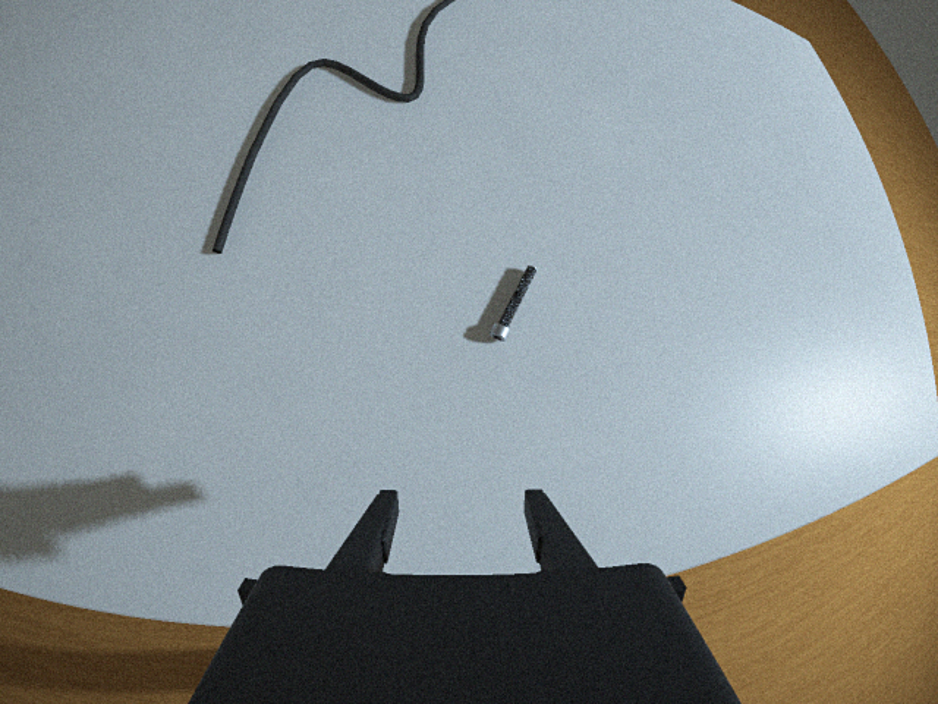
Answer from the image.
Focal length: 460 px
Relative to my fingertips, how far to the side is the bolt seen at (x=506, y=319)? Right by 2.3 cm.
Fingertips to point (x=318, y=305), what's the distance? 12.9 cm.
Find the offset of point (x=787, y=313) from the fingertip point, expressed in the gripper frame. Right by 24.4 cm, up by 4.9 cm, forward by 15.0 cm.
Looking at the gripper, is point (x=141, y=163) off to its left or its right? Left.
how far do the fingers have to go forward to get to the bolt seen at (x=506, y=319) 9.8 cm.
